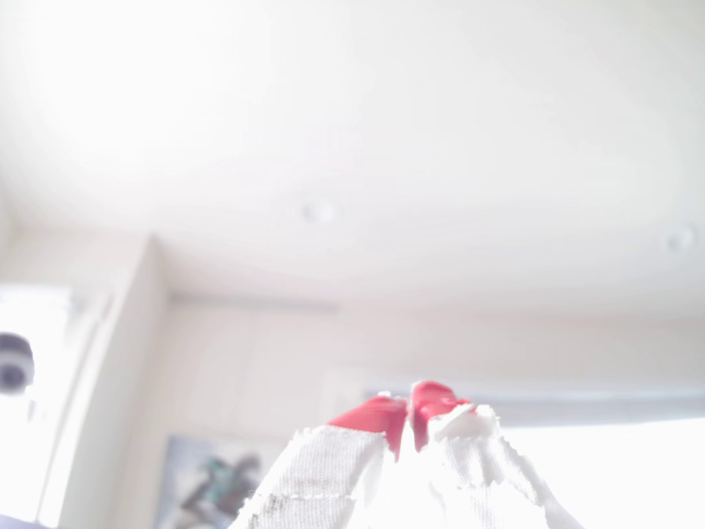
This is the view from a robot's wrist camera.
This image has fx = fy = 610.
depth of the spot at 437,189 About 1079 millimetres.
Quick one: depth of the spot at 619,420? About 1178 millimetres.
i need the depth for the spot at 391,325 About 1309 millimetres.
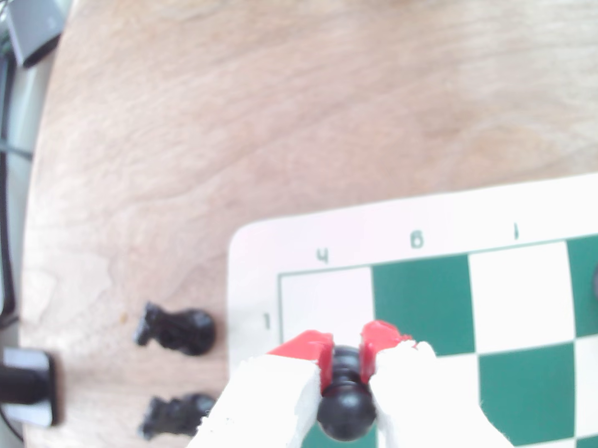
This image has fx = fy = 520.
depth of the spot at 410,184 About 193 millimetres.
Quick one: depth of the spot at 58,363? About 241 millimetres.
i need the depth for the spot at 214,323 About 210 millimetres.
